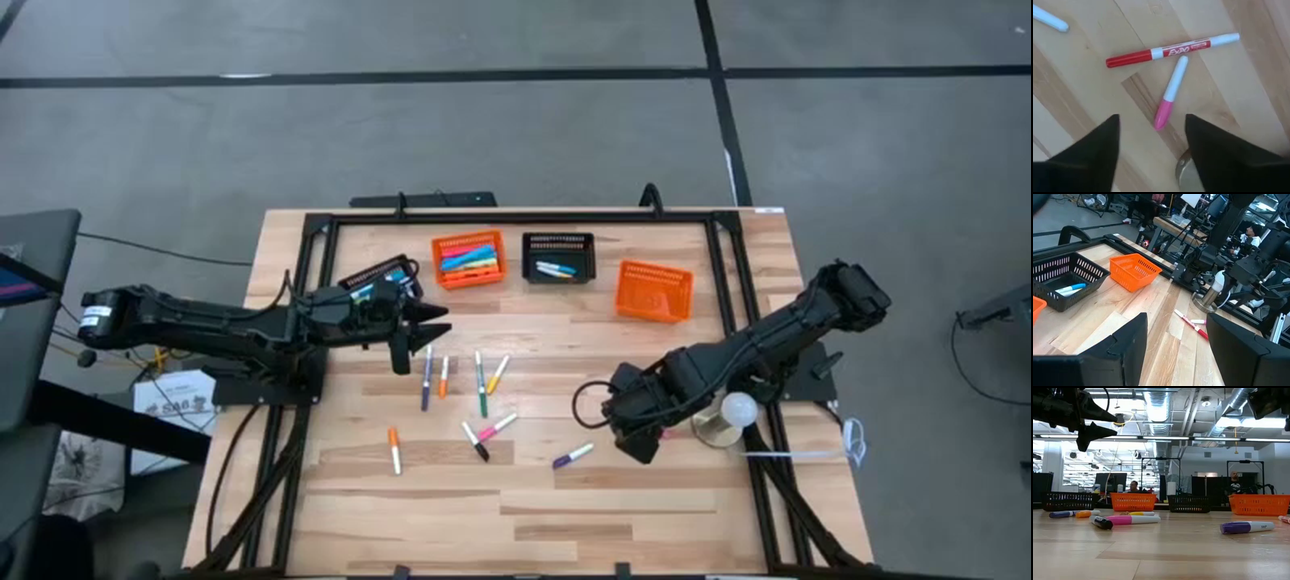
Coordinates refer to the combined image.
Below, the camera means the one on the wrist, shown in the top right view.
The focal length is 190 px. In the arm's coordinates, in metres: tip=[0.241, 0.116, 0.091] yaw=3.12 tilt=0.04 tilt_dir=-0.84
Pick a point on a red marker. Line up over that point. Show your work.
Red marker: pixel (1172, 50)
Where the gripper would land: (1146, 73)
Offset right in the picture ≈ 0.024 m
Offset up in the picture ≈ 0.027 m
Picture right, in the arm's axes = (cos(yaw), sin(yaw)) = (cos(3.12), sin(3.12)) = (-1.000, 0.022)
Picture up, in the arm's axes = (-sin(yaw), cos(yaw)) = (-0.022, -1.000)
Move = offset right × picture right + offset up × picture up = 0.024 × (-1.000, 0.022) + 0.027 × (-0.022, -1.000) = (-0.025, -0.026) m
New position = tip + move = (0.241, 0.116) + (-0.025, -0.026) = (0.216, 0.090) m
Distance to move = √((-0.025)² + (-0.026)²) = 0.036 m
Lined up before moving (within 0.02 m)? 0.036 ≥ 0.02, so no
